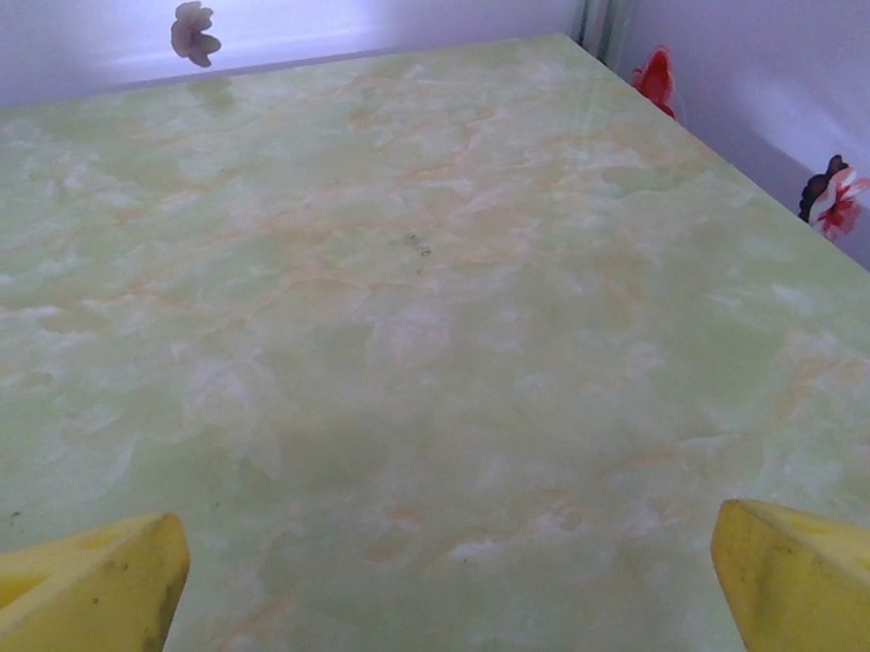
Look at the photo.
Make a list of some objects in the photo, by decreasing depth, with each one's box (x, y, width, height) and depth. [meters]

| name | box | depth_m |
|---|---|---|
| red flower | [632, 46, 44, 72] | 0.412 |
| brown flower | [171, 1, 49, 67] | 0.372 |
| red flower | [807, 167, 63, 75] | 0.297 |

